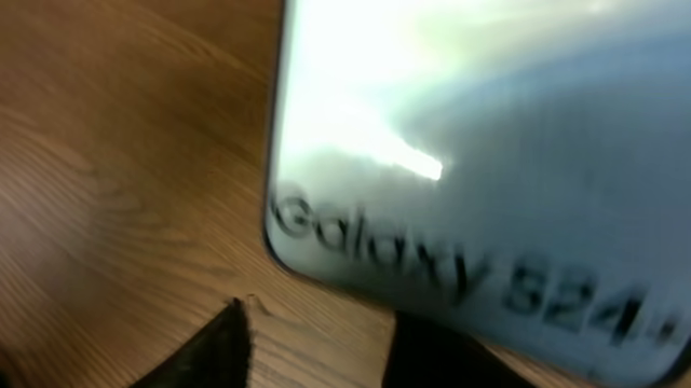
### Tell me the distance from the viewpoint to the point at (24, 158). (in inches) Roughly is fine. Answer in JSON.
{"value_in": 14}

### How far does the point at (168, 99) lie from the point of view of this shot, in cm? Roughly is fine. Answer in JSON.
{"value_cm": 33}

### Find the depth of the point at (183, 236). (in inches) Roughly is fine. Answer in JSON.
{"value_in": 12}

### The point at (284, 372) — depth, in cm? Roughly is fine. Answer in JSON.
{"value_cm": 27}

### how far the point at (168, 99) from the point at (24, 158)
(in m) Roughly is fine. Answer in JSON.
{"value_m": 0.18}

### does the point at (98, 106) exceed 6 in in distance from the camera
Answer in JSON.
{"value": true}

